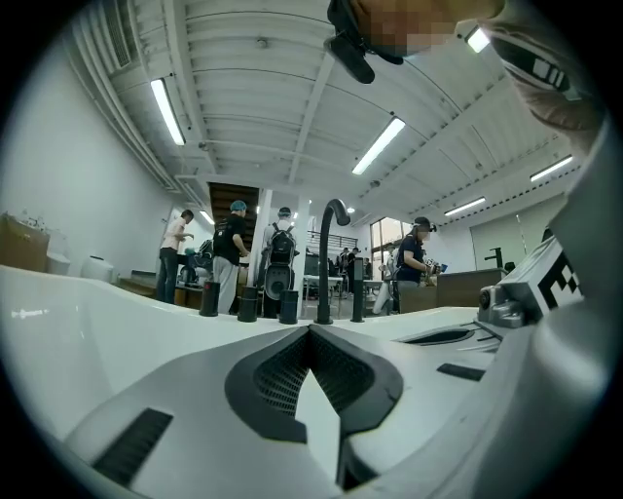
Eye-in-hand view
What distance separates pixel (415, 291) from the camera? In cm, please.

The depth is 110.7 cm.

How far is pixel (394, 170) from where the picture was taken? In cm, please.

It's 253.0 cm away.

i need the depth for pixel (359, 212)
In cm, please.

567.8 cm or so.

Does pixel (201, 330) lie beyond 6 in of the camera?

yes

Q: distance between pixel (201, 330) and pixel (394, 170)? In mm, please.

Roughly 3481 mm in a straight line.

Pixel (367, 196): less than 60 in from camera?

no

